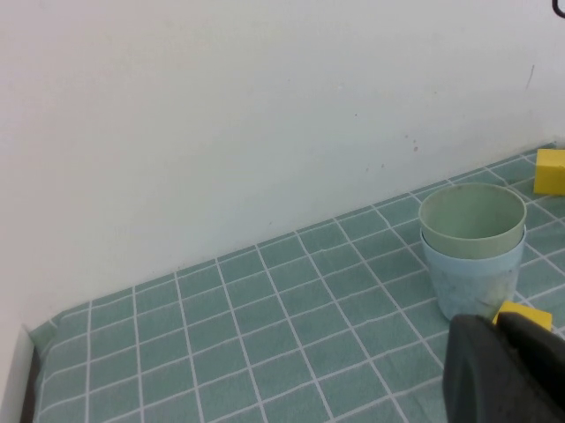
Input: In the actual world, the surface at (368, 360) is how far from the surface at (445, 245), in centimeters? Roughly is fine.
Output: Best guess: 12 cm.
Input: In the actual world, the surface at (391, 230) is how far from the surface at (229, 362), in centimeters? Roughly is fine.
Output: Best guess: 24 cm.
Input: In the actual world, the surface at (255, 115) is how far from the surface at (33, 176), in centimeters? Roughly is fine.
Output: Best guess: 22 cm.
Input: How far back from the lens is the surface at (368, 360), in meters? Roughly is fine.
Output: Its depth is about 0.45 m.
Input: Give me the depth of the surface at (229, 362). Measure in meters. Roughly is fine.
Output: The depth is 0.48 m.
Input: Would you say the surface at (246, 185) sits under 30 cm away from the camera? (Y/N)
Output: N.
